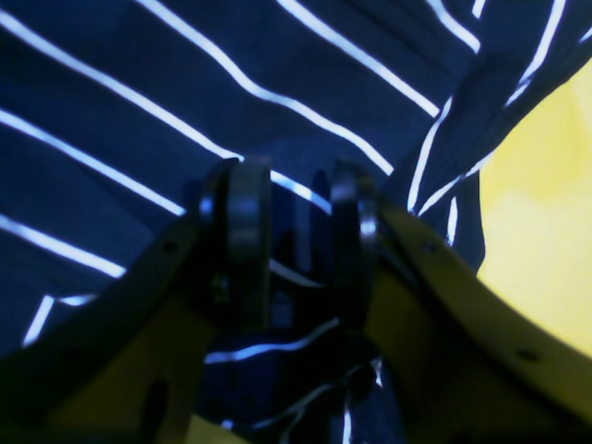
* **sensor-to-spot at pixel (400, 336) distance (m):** 0.085
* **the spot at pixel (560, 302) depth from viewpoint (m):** 0.235
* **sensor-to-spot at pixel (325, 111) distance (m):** 0.147
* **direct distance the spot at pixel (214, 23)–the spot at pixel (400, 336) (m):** 0.113
